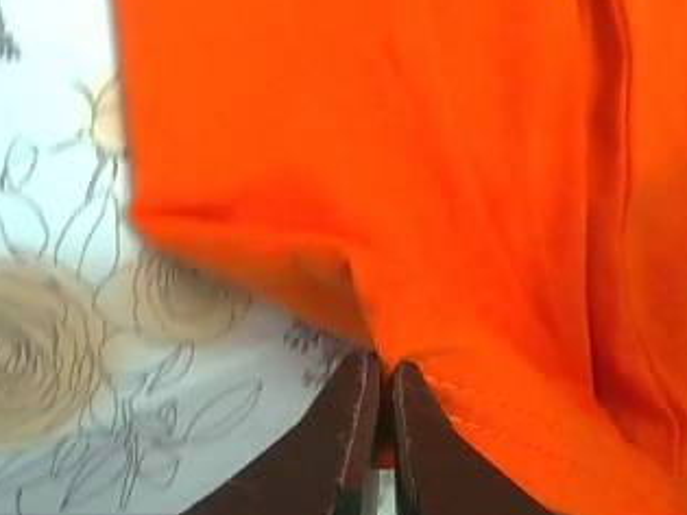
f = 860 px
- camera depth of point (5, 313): 7.1 in.
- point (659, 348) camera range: 8.5 in.
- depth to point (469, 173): 8.3 in.
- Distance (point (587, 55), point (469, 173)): 1.8 in.
